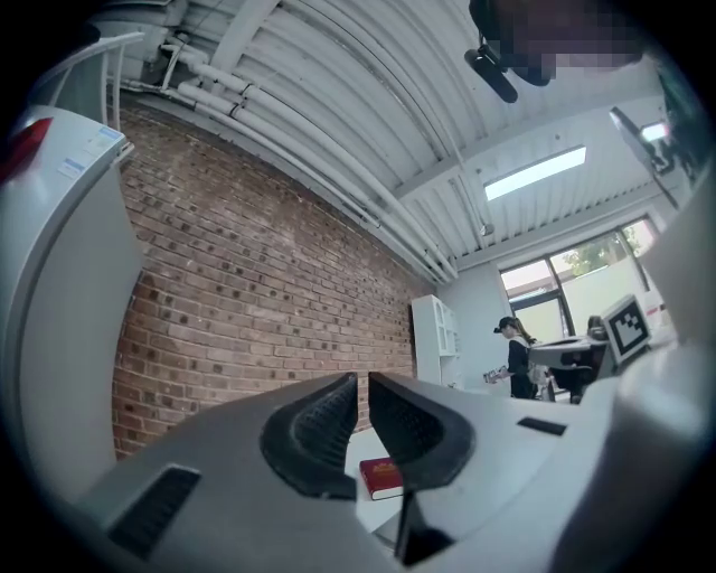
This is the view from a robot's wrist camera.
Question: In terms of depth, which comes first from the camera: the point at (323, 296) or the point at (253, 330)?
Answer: the point at (253, 330)

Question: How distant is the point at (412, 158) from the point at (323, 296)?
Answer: 150.5 cm

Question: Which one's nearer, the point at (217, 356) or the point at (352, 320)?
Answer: the point at (217, 356)

